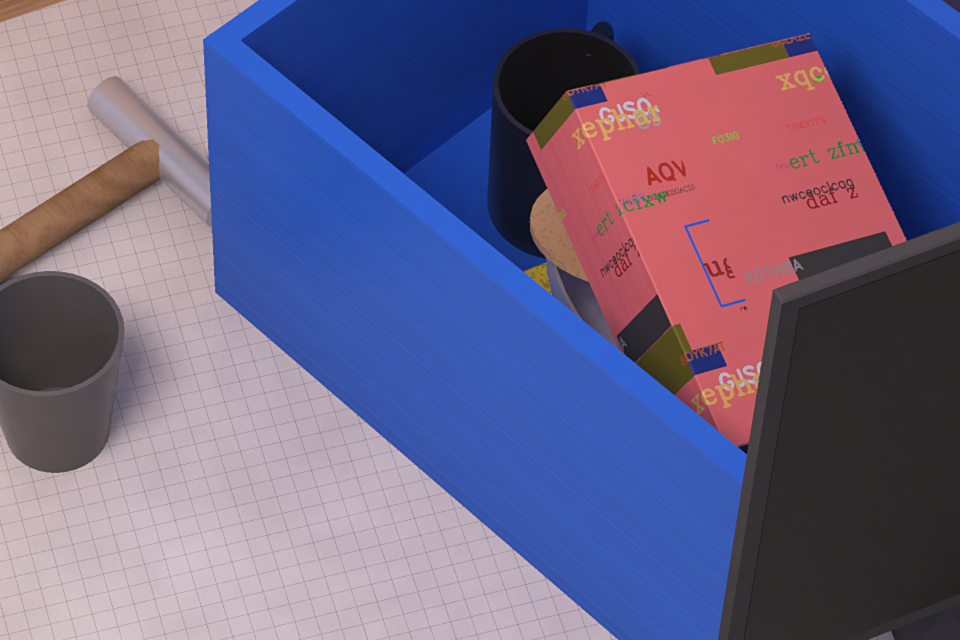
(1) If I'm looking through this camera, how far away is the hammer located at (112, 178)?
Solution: 2.1 meters
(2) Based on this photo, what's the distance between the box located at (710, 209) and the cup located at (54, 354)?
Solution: 0.4 meters
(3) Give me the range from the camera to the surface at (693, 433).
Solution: 1.8 meters
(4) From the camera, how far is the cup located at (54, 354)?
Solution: 2.0 meters
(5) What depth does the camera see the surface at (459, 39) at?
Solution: 2.1 meters
